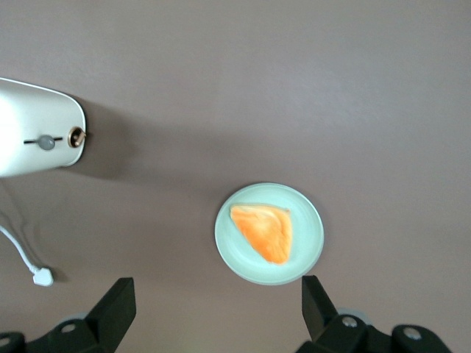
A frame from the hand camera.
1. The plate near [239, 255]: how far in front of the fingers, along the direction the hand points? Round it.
To be level with the plate, the gripper must still advance 38 cm.
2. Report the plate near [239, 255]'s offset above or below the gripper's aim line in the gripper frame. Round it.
For the arm to point straight at the plate near [239, 255], its up/down shift in the end effector's frame is 15 cm down.
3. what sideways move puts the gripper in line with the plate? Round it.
Laterally, the plate lies away from the gripper tips by 1 cm right.
